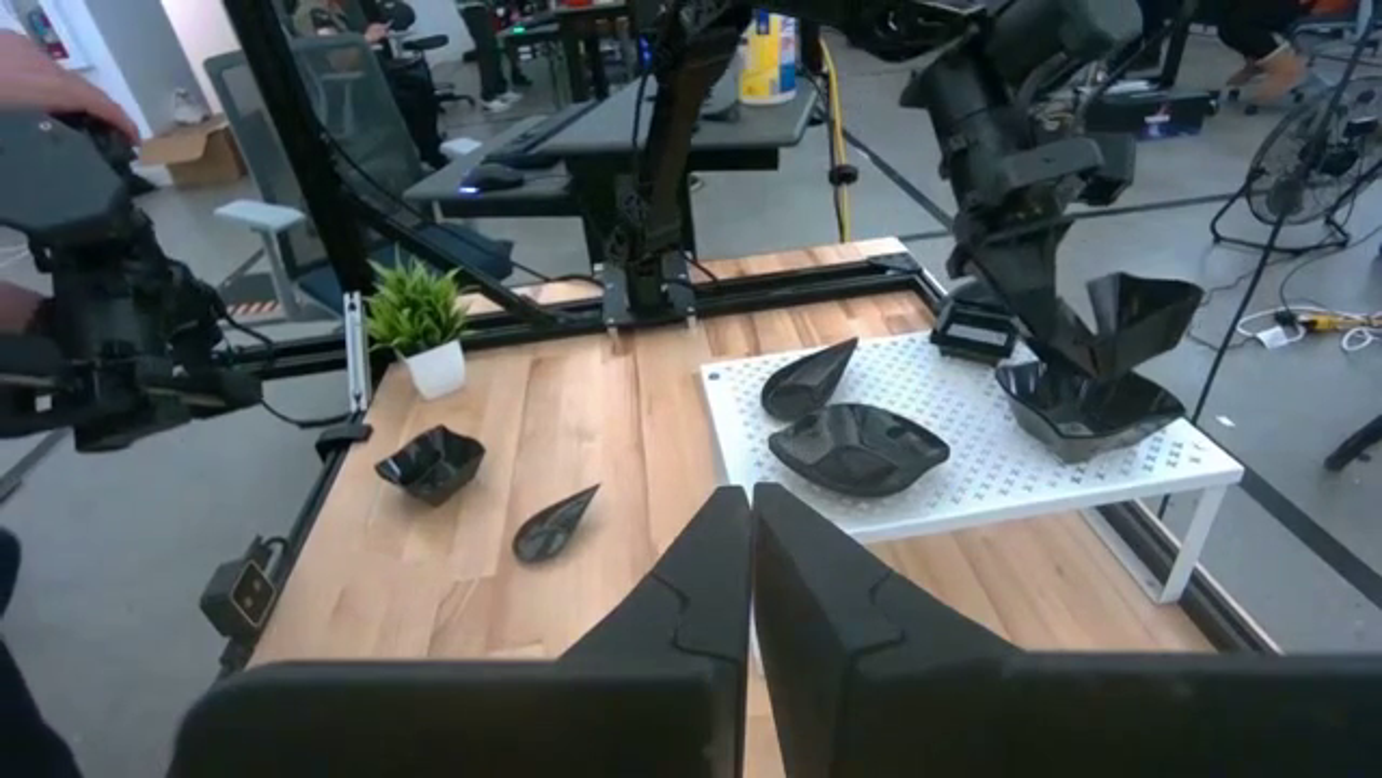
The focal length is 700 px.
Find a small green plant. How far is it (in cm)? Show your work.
Pixel: (415, 310)
Edge pixels: (368, 307), (463, 307)
Apparent size = 463 - 368 = 95 px
Real size ≈ 10.4 cm
Distance = focal length · real size / apparent size = 700 · 10.4 / 95 = 76.6 cm
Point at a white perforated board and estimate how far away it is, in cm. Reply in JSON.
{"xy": [1000, 483], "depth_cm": 44.6}
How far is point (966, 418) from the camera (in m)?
0.504
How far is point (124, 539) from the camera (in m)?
1.926
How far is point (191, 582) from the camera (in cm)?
176.6
